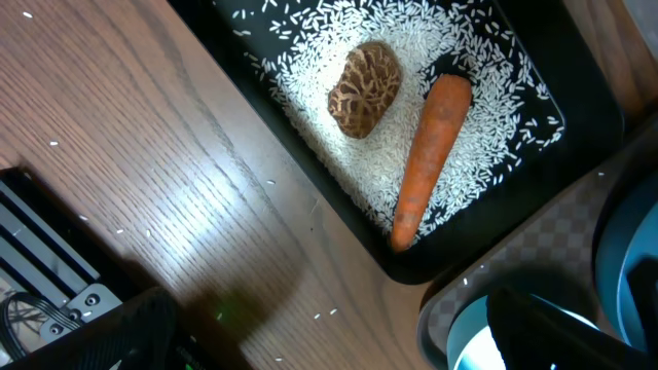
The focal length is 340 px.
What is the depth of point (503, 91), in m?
0.247
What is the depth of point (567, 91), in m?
0.236
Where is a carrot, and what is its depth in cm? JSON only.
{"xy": [448, 99], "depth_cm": 22.1}
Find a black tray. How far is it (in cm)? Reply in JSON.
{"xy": [446, 251], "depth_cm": 26.2}
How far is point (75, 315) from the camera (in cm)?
24.9
